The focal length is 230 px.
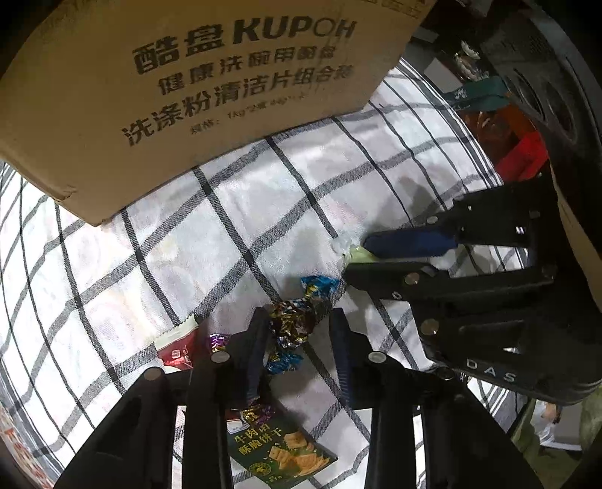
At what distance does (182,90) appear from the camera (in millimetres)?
70

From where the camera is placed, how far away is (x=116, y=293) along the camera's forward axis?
4.27 inches

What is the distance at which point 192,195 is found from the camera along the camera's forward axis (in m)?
0.132

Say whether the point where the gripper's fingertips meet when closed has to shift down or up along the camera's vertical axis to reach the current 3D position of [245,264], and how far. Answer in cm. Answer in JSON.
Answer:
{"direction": "up", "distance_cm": 3.0}

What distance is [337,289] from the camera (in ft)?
0.461

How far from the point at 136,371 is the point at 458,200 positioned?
22.0 centimetres

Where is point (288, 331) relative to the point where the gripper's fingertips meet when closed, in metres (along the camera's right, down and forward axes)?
(-0.005, 0.004, -0.016)

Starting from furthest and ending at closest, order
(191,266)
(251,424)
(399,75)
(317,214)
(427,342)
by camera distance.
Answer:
(399,75) > (317,214) > (191,266) > (251,424) > (427,342)

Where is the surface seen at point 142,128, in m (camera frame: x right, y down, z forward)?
(-0.070, -0.057, 0.074)

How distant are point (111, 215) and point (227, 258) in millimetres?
85

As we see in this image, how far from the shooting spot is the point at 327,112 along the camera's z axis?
0.152 m

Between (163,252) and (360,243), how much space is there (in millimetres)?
125

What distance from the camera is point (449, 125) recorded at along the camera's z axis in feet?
0.707

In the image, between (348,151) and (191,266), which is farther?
(348,151)

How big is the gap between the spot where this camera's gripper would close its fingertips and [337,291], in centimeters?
2.9

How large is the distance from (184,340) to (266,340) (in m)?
0.046

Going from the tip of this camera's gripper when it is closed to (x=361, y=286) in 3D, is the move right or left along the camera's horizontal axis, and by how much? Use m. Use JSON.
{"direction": "right", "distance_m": 0.035}

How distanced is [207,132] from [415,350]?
0.198 m

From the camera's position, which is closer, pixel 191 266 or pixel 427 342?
pixel 427 342

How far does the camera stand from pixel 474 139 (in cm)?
22.0

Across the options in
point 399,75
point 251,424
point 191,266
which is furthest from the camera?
point 399,75

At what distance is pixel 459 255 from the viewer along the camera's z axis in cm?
17.3

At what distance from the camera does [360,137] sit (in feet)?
0.559

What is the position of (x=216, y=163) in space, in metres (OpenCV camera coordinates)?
(-0.054, -0.061, 0.139)

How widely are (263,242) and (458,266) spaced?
0.550ft

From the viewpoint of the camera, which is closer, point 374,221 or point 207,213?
point 207,213

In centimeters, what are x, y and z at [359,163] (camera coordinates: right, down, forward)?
(4.7, -7.1, 16.4)
